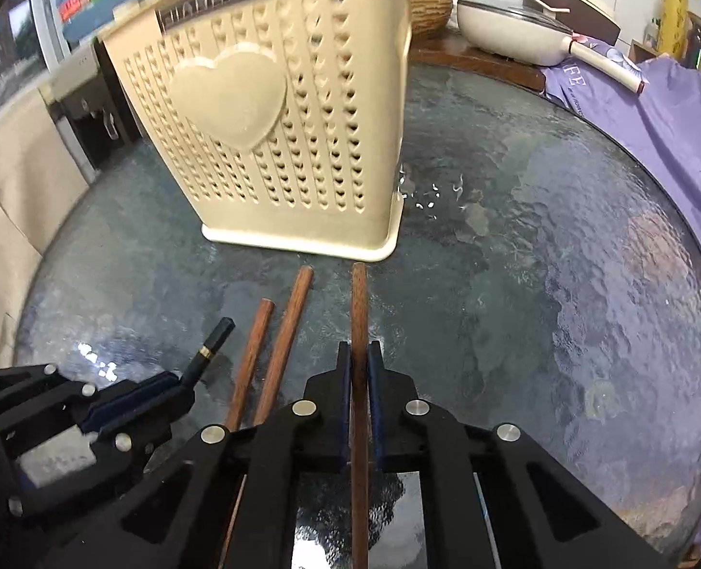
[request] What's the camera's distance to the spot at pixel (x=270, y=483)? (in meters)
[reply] 0.053 m
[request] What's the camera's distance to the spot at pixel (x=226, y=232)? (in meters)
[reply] 0.183 m
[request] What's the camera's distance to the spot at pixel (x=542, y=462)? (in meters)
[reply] 0.053 m
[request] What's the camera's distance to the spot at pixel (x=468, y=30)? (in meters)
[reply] 0.431 m
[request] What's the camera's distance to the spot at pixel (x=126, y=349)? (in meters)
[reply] 0.148 m
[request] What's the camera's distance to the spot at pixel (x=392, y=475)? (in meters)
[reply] 0.108 m
